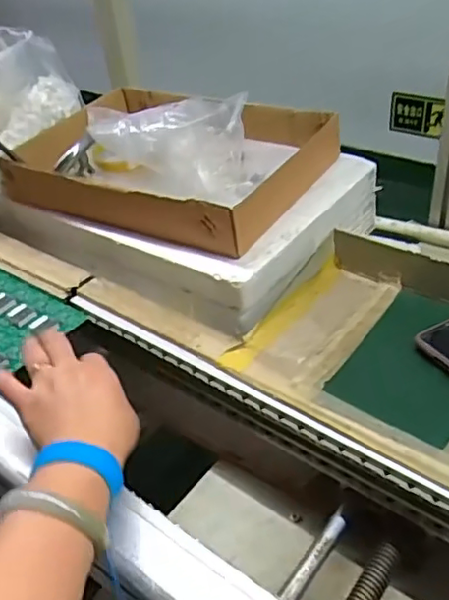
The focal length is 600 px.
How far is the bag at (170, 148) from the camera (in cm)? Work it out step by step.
Endpoints: (87, 132), (244, 132)
Physical size ~ 18.2 cm
Size in pixels = 244 - 87 = 157 px
Depth = focal length * physical size / size in pixels = 600 * 18.2 / 157 = 69.6 cm
